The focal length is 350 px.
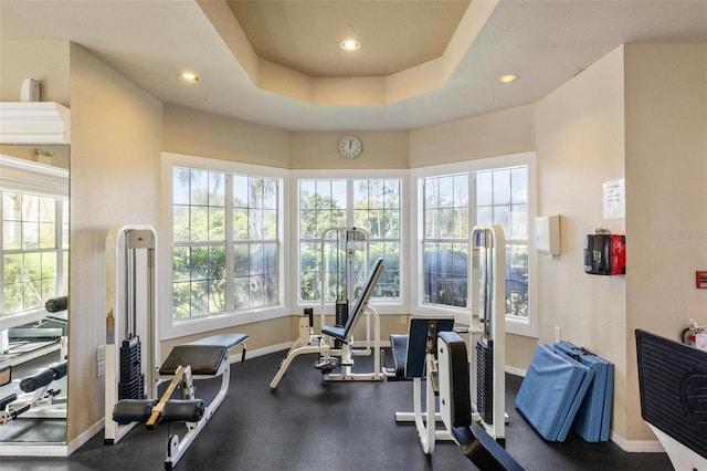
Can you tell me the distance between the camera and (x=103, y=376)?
8.84 ft

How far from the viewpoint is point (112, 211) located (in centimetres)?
284

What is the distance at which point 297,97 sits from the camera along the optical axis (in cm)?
347

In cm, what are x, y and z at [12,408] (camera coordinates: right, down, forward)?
(-224, 114, 232)

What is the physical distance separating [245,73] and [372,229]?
2.43 m

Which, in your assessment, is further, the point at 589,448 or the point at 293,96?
the point at 293,96

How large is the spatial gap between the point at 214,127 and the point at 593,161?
3645 millimetres

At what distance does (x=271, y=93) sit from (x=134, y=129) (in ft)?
4.10

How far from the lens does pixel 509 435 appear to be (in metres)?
2.61

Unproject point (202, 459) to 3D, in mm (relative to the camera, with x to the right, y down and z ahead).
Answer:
(-989, 1467, 2318)

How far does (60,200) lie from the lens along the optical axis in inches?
94.9

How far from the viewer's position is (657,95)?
7.88ft

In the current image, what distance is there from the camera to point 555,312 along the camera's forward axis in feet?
10.7

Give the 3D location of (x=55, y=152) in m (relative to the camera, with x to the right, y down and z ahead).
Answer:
(-2.02, -0.57, 2.40)

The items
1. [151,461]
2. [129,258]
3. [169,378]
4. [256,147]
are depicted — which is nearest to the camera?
[151,461]

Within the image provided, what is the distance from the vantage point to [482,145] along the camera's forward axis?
3.89m

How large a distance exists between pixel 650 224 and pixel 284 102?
125 inches

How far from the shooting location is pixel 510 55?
2.57 meters

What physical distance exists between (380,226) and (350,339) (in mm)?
1630

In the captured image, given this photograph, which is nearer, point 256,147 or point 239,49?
point 239,49

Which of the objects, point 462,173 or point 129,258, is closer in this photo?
point 129,258

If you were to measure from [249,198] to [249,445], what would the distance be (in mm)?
2717

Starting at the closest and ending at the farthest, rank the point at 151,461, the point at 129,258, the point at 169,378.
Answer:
the point at 151,461
the point at 129,258
the point at 169,378
